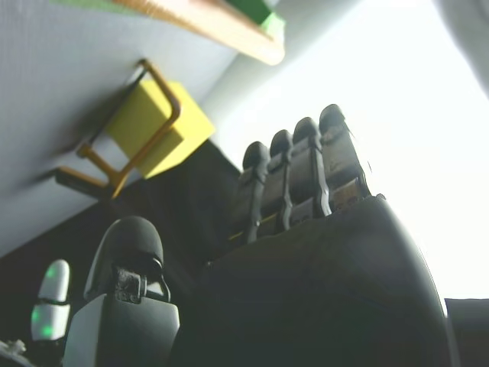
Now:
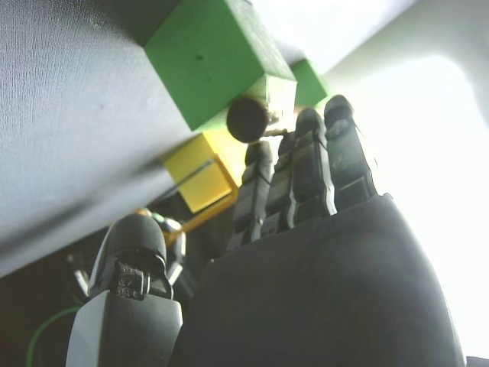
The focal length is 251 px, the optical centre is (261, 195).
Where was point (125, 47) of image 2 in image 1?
out of view
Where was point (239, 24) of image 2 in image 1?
out of view
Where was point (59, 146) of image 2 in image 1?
out of view
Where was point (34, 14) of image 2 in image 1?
out of view
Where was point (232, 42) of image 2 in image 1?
out of view
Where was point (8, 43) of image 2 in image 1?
out of view
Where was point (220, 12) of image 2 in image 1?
out of view
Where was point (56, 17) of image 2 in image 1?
out of view
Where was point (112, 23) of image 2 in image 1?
out of view
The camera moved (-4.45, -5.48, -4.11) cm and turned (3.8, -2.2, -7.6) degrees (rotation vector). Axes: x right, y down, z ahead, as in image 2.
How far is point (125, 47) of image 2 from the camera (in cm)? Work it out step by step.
Match in image 1: out of view, so can't triangulate
Depth by eye ≈ 14.9 cm
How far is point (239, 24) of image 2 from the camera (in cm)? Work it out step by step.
Match in image 1: out of view, so can't triangulate
Depth by eye ≈ 13.3 cm
